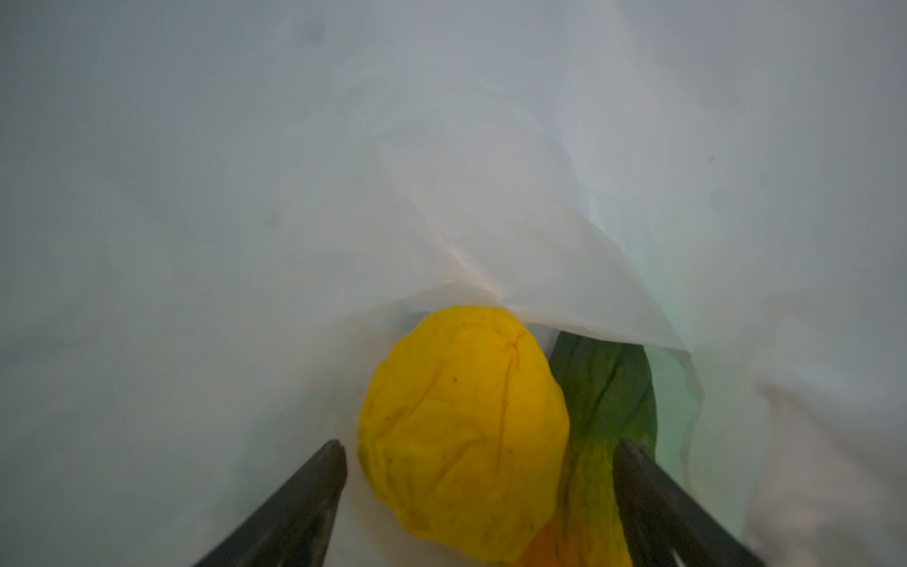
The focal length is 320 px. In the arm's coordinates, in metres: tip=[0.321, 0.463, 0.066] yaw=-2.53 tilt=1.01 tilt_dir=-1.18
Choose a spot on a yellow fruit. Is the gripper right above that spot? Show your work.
Yellow fruit: pixel (461, 417)
Where the gripper would land: (474, 455)
Gap right in the image ~ -0.004 m
Gap up in the image ~ 0.010 m
Image right, in the arm's axes = (cos(yaw), sin(yaw)) = (cos(-2.53), sin(-2.53)) = (-0.819, -0.574)
Image up, in the arm's axes = (-sin(yaw), cos(yaw)) = (0.574, -0.819)
Move = gap right * image right + gap up * image up = -0.004 * (-0.819, -0.574) + 0.010 * (0.574, -0.819) = (0.009, -0.006) m
Target = tip + move = (0.321, 0.463) + (0.009, -0.006) = (0.330, 0.457) m
Length of the move = sqrt(0.009**2 + (-0.006)**2) = 0.011 m
Lined up (within 0.02 m)? 0.011 < 0.02, so yes
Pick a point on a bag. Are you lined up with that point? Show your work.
Bag: pixel (344, 171)
Where the gripper would land: (474, 455)
Gap right in the image ~ -0.060 m
Gap up in the image ~ 0.132 m
Image right, in the arm's axes = (cos(yaw), sin(yaw)) = (cos(-2.53), sin(-2.53)) = (-0.819, -0.574)
Image up, in the arm's axes = (-sin(yaw), cos(yaw)) = (0.574, -0.819)
Move = gap right * image right + gap up * image up = -0.060 * (-0.819, -0.574) + 0.132 * (0.574, -0.819) = (0.125, -0.074) m
Target = tip + move = (0.321, 0.463) + (0.125, -0.074) = (0.446, 0.389) m
Length of the move = sqrt(0.125**2 + (-0.074)**2) = 0.145 m
Lined up (within 0.02 m)? 0.145 >= 0.02, so no
